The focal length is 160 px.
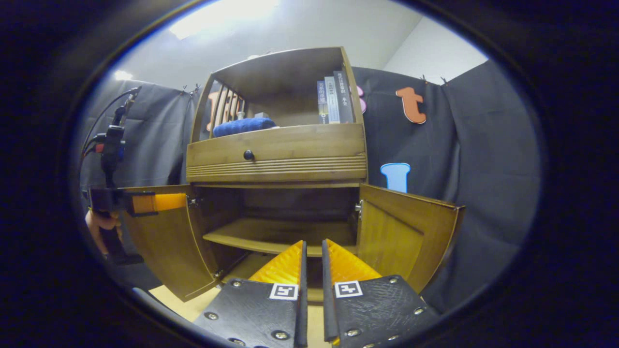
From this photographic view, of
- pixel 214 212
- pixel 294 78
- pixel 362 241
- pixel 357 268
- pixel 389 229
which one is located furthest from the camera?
pixel 294 78

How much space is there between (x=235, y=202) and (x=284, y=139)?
0.389 meters

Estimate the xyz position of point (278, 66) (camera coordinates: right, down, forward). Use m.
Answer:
(-0.123, -0.498, 0.452)

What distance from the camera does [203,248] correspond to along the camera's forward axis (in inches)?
14.12

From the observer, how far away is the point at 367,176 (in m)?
0.296

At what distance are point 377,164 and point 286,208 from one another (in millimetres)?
448

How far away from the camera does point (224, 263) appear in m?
0.433

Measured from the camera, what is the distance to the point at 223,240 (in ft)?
1.203

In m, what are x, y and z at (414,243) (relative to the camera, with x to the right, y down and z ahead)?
(0.102, 0.073, 0.113)

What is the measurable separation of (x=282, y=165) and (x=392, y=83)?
2.929ft

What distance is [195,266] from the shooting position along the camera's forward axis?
302 millimetres

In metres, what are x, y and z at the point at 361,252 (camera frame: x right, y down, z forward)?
(0.111, 0.183, 0.286)

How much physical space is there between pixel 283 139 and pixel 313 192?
0.945 feet

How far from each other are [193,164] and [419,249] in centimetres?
49.0

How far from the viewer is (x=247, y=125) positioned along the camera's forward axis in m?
0.342

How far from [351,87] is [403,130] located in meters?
0.449

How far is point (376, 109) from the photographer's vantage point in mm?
661

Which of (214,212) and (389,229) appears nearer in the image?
(389,229)

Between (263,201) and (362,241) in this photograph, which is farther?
(263,201)

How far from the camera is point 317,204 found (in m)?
0.547

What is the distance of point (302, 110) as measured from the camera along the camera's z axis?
25.16 inches

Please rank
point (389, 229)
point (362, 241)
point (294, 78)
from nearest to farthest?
point (389, 229), point (362, 241), point (294, 78)

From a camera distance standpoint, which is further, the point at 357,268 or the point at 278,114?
the point at 278,114
